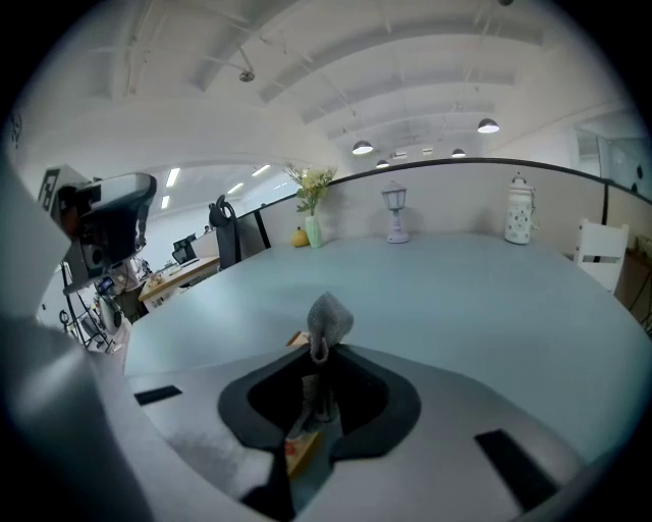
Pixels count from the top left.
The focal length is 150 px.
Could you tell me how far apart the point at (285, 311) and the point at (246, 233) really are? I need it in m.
0.968 m
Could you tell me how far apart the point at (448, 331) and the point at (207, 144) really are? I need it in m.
3.373 m
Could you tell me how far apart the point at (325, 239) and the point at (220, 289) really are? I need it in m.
0.493 m
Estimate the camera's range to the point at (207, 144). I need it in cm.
177.1 cm
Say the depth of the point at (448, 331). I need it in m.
0.142 m
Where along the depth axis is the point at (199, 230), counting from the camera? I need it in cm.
418.5 cm
